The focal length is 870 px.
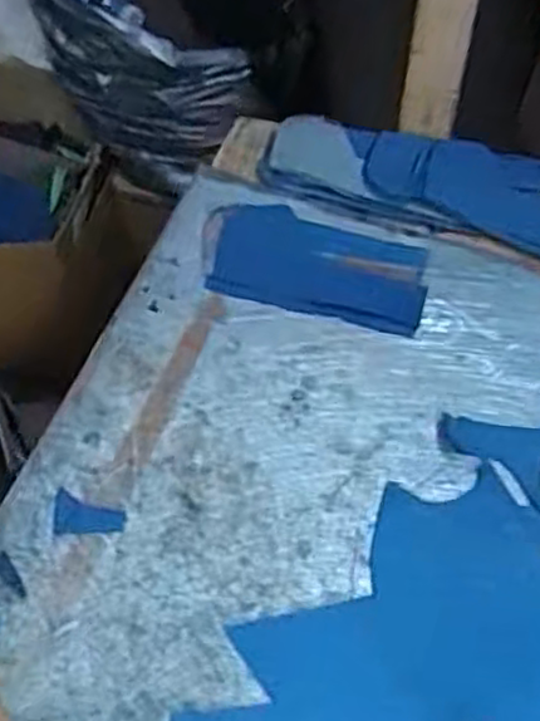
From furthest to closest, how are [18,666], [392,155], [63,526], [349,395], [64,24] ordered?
[64,24], [392,155], [349,395], [63,526], [18,666]

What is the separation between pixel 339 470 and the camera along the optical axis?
487 mm

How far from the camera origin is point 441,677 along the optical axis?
416 millimetres

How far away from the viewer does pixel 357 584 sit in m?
0.447

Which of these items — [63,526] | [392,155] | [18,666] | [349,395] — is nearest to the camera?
[18,666]

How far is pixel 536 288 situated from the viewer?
0.567 meters

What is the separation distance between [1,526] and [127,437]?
0.273ft

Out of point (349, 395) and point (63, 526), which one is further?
point (349, 395)

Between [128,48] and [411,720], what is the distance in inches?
45.64

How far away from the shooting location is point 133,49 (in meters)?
1.329

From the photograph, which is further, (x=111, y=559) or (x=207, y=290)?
(x=207, y=290)

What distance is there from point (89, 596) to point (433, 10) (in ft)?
1.405

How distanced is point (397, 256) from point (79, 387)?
8.70 inches

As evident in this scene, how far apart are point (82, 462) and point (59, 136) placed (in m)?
1.349

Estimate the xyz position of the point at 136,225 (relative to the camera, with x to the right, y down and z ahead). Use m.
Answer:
(-0.243, -0.245, 1.590)

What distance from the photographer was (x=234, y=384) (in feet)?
1.708

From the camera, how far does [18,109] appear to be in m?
1.673

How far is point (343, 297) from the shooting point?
1.824ft

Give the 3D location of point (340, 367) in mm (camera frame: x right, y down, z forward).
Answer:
(43, 4, 530)

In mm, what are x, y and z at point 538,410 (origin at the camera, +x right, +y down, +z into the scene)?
(158, 29, 511)

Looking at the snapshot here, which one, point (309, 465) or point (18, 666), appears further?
point (309, 465)

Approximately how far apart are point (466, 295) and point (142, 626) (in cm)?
28.8

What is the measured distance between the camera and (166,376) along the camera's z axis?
0.520m
